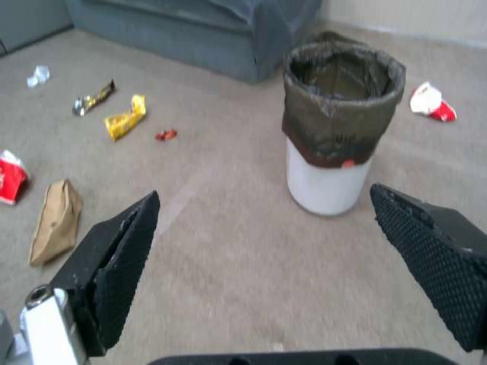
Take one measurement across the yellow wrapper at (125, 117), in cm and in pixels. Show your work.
Actual size ≈ 16.9 cm
Edges: (108, 132), (144, 102)
Size in pixels = √((144 − 108)² + (132 − 102)²) = 47 px
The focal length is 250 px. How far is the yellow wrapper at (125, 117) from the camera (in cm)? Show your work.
Distance = focal length × actual size / size in pixels = 250 × 16.9 / 47 = 89.9 cm
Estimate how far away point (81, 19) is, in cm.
160.0
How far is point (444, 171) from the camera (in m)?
0.722
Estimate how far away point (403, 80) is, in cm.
50.0
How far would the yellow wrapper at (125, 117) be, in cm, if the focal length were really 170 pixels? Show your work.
Distance = focal length × actual size / size in pixels = 170 × 16.9 / 47 = 61.1 cm
